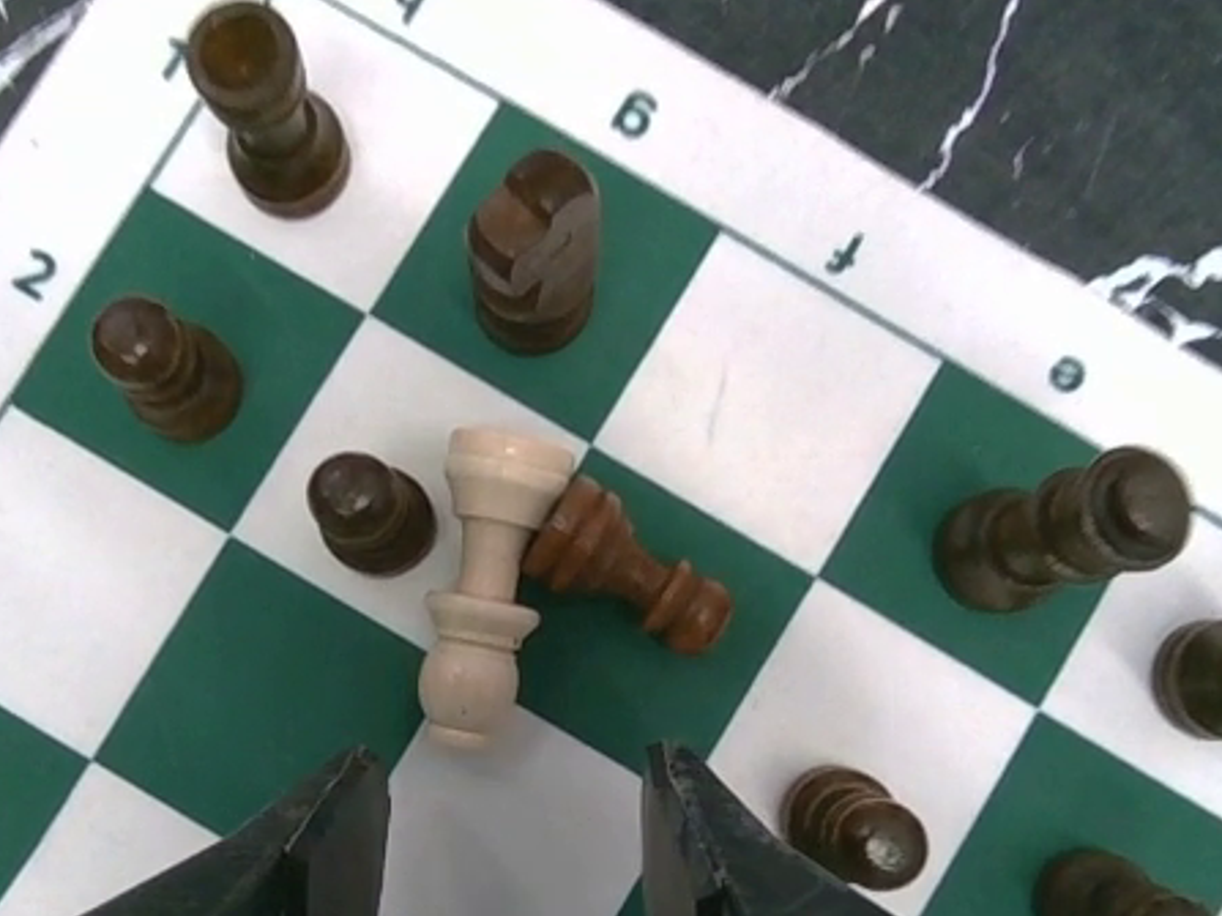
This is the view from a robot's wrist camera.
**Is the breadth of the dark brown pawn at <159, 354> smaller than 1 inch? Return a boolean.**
True

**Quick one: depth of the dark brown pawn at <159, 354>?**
Depth: 14.4 centimeters.

